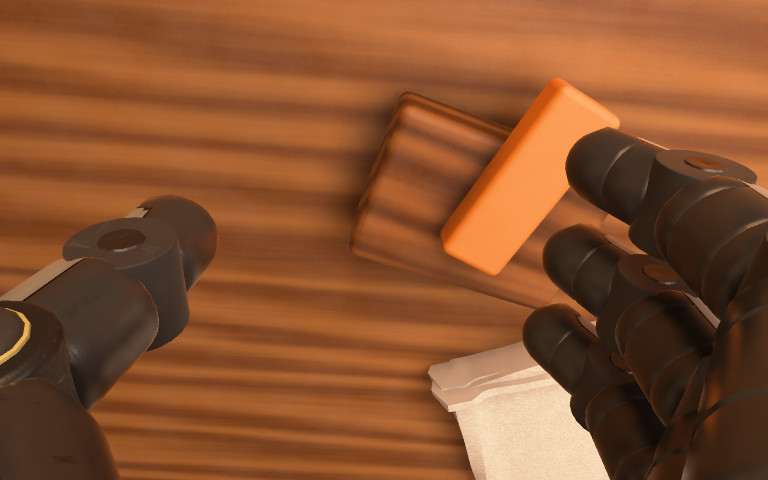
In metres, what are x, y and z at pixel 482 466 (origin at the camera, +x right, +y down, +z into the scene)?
(0.109, 0.250, 0.570)

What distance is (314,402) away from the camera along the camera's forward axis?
0.57 meters

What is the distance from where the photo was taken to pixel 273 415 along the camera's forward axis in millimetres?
577

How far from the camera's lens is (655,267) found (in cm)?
13.6

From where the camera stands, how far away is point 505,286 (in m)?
0.43

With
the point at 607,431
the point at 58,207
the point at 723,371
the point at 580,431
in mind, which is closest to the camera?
the point at 723,371

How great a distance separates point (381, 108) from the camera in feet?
1.32

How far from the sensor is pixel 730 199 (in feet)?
0.34

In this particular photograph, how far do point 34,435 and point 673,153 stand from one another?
0.14m

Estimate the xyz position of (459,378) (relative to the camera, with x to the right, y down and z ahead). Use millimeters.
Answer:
(75, 138, 513)

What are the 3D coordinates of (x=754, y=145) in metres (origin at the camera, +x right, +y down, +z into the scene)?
(0.300, -0.077, 0.418)

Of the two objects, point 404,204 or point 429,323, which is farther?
point 429,323

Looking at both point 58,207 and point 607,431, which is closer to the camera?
point 607,431

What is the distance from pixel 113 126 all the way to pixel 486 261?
309mm

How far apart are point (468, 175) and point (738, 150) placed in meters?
0.23

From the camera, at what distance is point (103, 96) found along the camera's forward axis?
39.7cm

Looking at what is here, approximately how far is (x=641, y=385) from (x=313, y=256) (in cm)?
37.3

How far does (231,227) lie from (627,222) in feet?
1.24

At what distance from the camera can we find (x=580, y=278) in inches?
5.71

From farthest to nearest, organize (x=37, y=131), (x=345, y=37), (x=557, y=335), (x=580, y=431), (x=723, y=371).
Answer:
(x=580, y=431) → (x=37, y=131) → (x=345, y=37) → (x=557, y=335) → (x=723, y=371)

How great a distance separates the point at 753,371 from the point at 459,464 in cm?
61.6

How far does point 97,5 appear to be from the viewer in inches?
14.34

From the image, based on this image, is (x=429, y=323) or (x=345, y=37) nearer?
(x=345, y=37)
